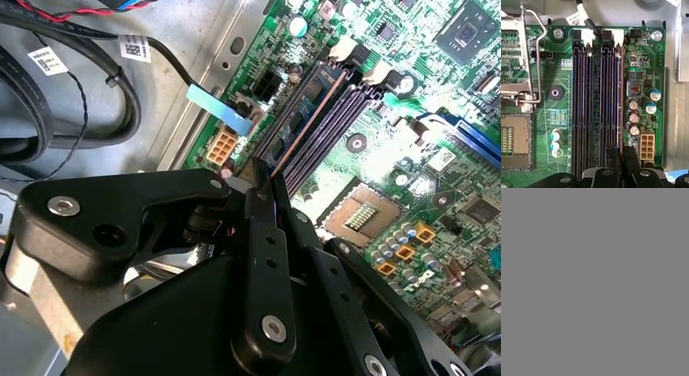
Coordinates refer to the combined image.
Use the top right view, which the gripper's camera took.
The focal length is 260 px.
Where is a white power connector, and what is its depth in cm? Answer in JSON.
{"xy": [646, 145], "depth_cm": 18.3}
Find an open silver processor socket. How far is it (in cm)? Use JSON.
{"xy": [505, 140], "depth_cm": 19.3}
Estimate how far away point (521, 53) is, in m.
0.19
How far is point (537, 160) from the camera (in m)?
0.19
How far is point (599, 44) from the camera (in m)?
0.18
